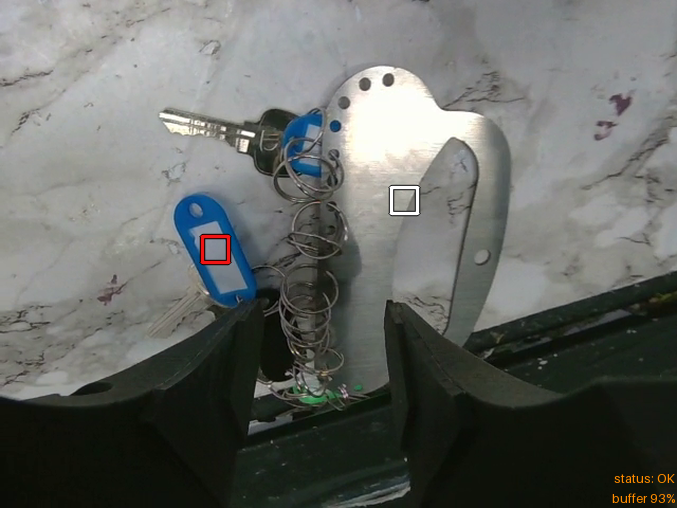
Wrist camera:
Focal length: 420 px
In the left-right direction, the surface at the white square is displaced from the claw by 33 mm right.
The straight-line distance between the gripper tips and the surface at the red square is 50 mm.
